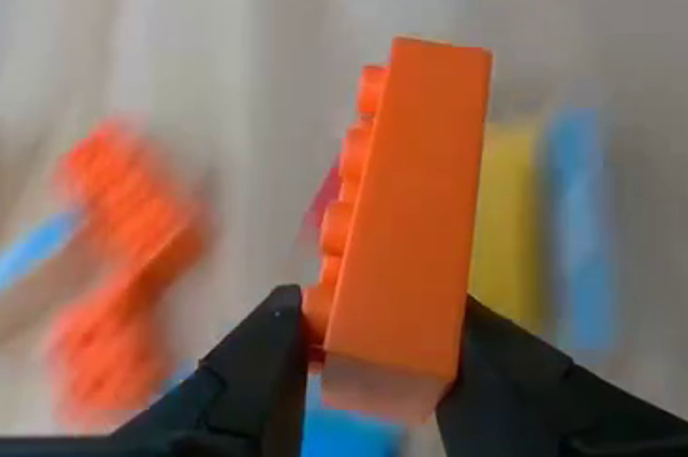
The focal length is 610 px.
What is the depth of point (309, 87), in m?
0.24
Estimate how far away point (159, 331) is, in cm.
22.2
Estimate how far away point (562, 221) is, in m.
0.20
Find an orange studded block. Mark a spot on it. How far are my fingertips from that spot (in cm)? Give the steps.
Where the fingertips would meet: at (362, 318), depth ≈ 11.0 cm
Orange studded block: at (386, 297), depth ≈ 9.1 cm
Forward = object depth - fingertip depth = 9.1 - 11.0 = -1.9 cm
Right of the fingertips ≈ 0.2 cm
Down from the fingertips ≈ -0.6 cm
Distance = sqrt(forward^2 + right^2 + down^2) = sqrt((-1.9)^2 + 0.2^2 + (-0.6)^2) = 2.0 cm
